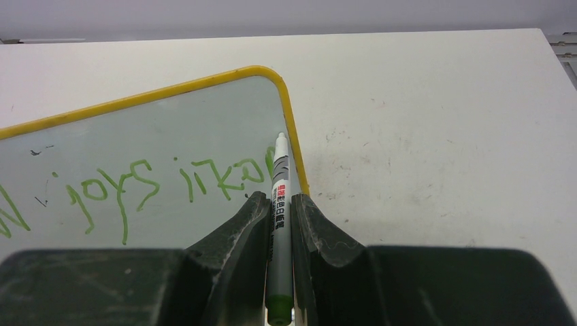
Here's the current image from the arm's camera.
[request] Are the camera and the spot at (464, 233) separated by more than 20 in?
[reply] no
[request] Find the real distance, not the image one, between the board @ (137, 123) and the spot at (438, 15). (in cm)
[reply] 52.3 cm
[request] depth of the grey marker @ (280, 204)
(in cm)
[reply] 13.0 cm
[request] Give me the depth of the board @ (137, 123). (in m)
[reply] 0.190 m
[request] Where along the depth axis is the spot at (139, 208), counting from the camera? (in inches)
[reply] 8.8 in
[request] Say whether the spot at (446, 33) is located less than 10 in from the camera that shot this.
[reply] no
